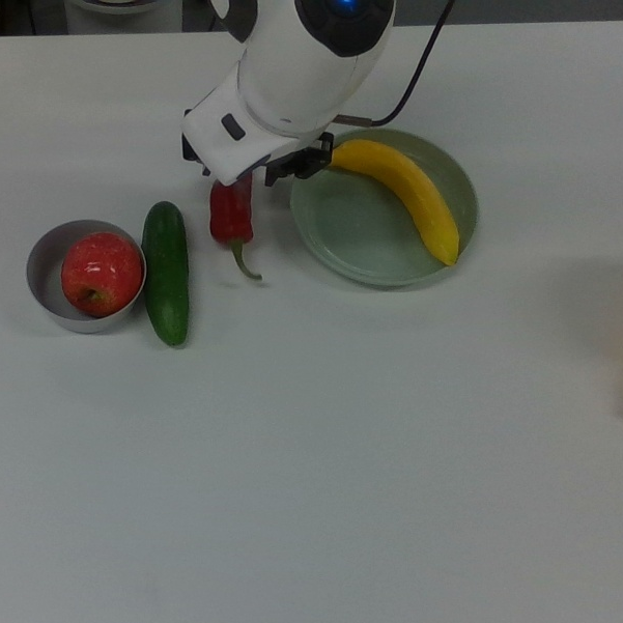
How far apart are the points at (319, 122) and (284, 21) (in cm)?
12.1
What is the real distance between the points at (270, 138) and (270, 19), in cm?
11.7
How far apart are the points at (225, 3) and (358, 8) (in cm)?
10.5
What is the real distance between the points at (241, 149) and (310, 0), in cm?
15.4
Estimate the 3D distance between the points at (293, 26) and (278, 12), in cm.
1.8
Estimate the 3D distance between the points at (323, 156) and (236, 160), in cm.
15.2
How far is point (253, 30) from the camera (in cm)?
65.5
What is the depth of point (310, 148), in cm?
84.5
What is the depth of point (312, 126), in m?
0.71
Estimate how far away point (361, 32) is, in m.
0.60
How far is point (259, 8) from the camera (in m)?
0.63
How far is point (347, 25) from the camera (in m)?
0.59
